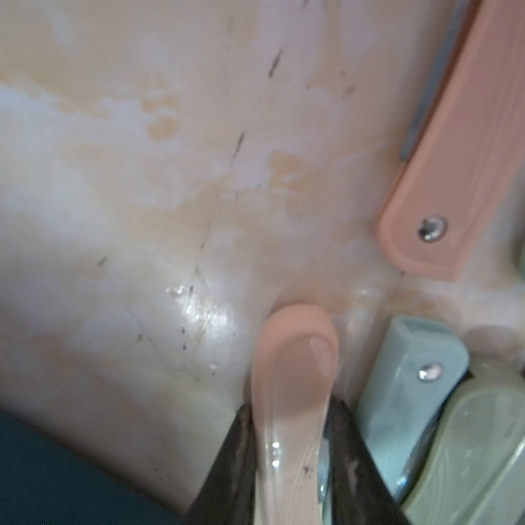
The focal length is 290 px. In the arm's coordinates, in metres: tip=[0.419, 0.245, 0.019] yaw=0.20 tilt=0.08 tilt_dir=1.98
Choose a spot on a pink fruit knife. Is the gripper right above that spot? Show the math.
Pink fruit knife: at (295, 364)
Where the gripper would land: (294, 426)
Gap right in the image ≈ -0.001 m
Gap up in the image ≈ 0.028 m
Image right, in the arm's axes = (cos(yaw), sin(yaw)) = (cos(0.20), sin(0.20)) = (0.980, 0.199)
Image up, in the arm's axes = (-sin(yaw), cos(yaw)) = (-0.199, 0.980)
Move = gap right × image right + gap up × image up = -0.001 × (0.980, 0.199) + 0.028 × (-0.199, 0.980) = (-0.007, 0.027) m
Goal = tip + move = (0.419, 0.245) + (-0.007, 0.027) = (0.412, 0.272) m
Length of the move = √((-0.007)² + 0.027²) = 0.028 m
Lined up (within 0.02 m)? 0.028 ≥ 0.02, so no
